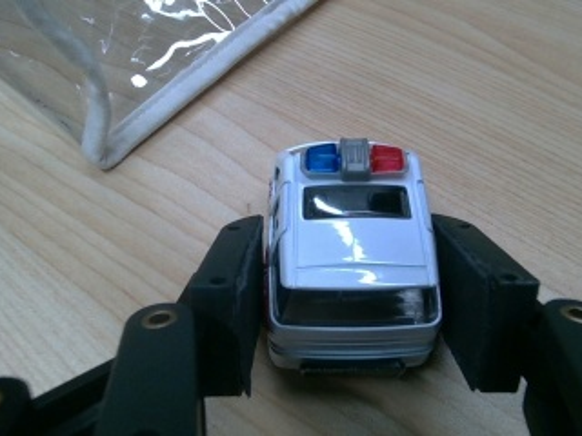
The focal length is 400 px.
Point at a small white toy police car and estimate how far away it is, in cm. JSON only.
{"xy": [353, 291], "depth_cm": 7.3}
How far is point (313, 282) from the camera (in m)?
0.073
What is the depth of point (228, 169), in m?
0.132
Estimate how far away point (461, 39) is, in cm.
17.0
